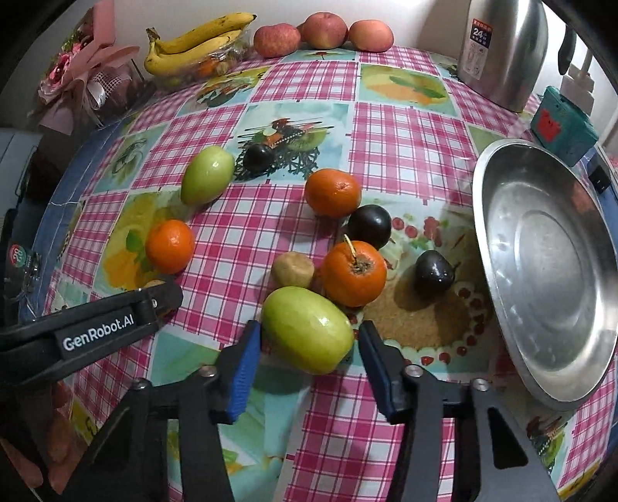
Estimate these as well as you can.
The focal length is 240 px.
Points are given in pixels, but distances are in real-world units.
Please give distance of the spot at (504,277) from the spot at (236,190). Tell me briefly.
22.2 cm
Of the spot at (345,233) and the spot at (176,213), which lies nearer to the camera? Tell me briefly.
the spot at (345,233)
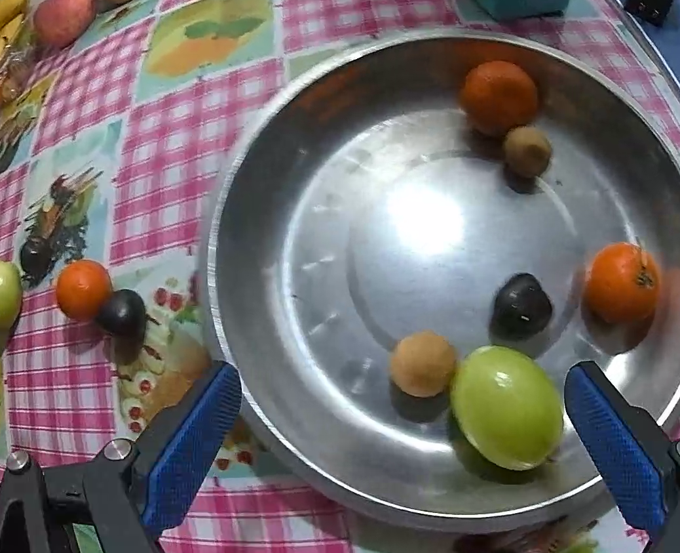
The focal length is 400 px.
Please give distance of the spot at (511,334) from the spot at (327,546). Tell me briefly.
12.8 cm
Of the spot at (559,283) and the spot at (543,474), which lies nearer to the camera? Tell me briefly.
the spot at (543,474)
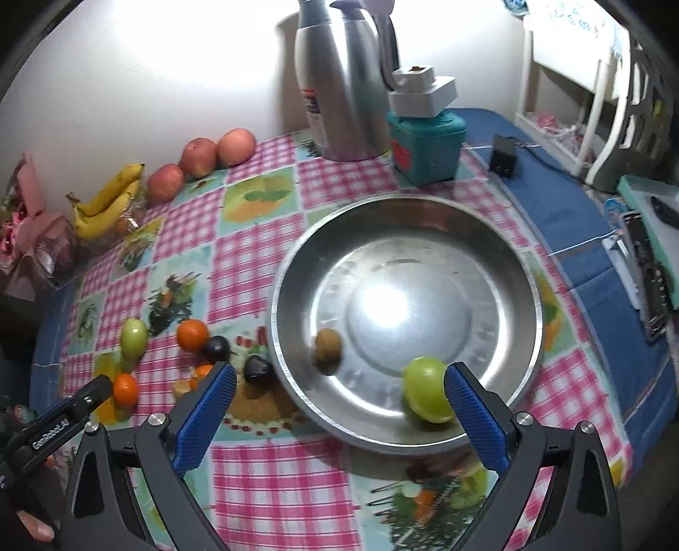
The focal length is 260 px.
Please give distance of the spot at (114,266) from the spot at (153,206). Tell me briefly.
15.5 cm
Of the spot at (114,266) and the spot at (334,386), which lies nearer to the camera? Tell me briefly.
the spot at (334,386)
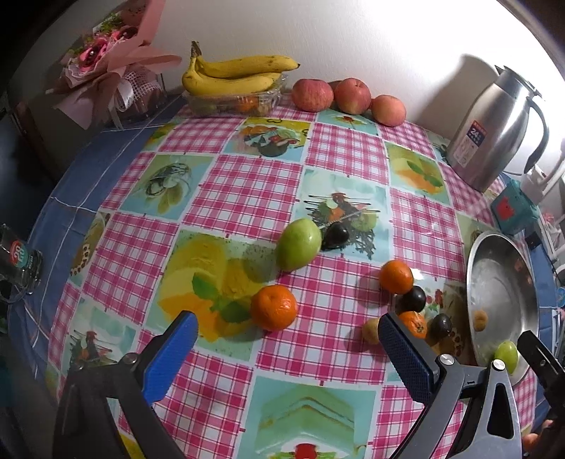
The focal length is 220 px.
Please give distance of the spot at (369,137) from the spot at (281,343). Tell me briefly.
34.9 cm
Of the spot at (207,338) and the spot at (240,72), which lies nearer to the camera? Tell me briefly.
the spot at (207,338)
